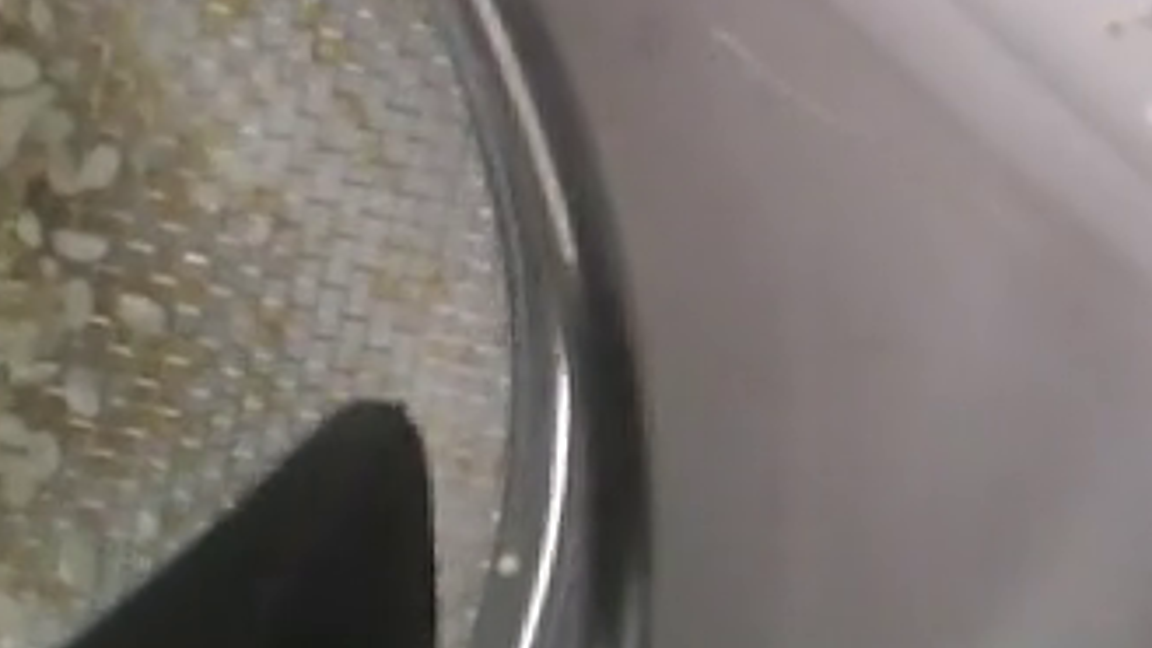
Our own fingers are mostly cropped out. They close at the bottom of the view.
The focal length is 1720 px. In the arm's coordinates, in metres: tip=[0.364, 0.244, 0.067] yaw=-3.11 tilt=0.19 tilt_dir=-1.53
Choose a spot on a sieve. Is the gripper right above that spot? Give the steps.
Sieve: pixel (12, 331)
Going straight down, the gripper lands at: (798, 413)
Offset right in the image ≈ -0.073 m
Offset up in the image ≈ 0.007 m
Image right, in the arm's axes = (cos(yaw), sin(yaw)) = (cos(-3.11), sin(-3.11)) = (-1.000, -0.032)
Image up, in the arm's axes = (-sin(yaw), cos(yaw)) = (0.032, -1.000)
Move = offset right · image right + offset up · image up = -0.073 · (-1.000, -0.032) + 0.007 · (0.032, -1.000) = (0.073, -0.005) m
Goal = tip + move = (0.364, 0.244) + (0.073, -0.005) = (0.437, 0.239) m
Distance to move = √(0.073² + (-0.005)²) = 0.073 m
Lined up (within 0.02 m)? 0.073 ≥ 0.02, so no
